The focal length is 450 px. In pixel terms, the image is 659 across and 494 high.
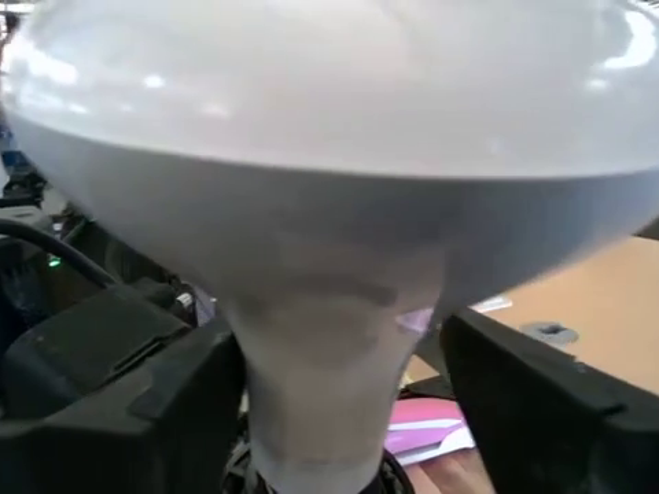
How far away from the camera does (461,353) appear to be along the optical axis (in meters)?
0.094

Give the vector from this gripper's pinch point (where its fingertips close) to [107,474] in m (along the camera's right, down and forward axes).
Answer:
(-0.026, 0.004, -0.068)

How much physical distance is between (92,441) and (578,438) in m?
0.060

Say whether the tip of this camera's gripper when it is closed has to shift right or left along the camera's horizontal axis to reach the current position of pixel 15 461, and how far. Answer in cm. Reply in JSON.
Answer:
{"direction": "left", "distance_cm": 2.9}

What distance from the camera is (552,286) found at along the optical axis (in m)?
0.793

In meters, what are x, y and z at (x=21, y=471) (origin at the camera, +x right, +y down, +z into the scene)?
(-0.025, 0.018, 0.034)

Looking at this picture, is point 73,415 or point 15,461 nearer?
point 15,461

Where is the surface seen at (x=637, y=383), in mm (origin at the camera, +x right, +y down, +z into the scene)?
(350, 156, 519)

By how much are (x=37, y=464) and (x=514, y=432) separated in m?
0.071

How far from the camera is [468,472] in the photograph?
0.483 m

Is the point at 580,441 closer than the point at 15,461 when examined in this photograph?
No

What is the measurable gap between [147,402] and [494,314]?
708 millimetres

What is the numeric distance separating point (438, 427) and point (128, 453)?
51.4cm

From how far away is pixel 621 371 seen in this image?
1.780ft

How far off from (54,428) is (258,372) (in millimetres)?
52

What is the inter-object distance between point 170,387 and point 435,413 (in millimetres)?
499

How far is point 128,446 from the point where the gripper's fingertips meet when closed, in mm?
69

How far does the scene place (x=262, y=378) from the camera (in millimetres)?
84

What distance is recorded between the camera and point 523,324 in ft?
2.177

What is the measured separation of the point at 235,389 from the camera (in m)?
0.084

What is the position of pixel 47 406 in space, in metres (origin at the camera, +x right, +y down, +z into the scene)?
(-0.087, 0.049, 0.131)

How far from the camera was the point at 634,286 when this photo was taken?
77.8cm

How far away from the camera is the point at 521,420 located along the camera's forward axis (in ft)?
0.244
